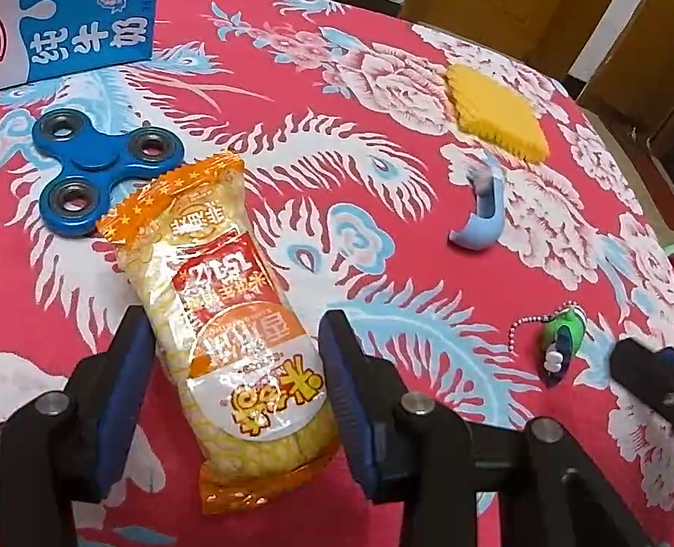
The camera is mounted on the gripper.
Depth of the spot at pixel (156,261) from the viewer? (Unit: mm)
114 millimetres
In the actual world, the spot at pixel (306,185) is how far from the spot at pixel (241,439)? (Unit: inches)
5.3 inches
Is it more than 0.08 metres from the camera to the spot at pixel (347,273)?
yes
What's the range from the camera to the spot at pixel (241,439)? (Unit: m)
0.103 metres
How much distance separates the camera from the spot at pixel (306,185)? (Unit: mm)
210 millimetres
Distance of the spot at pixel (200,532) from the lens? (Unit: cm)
11.9 centimetres
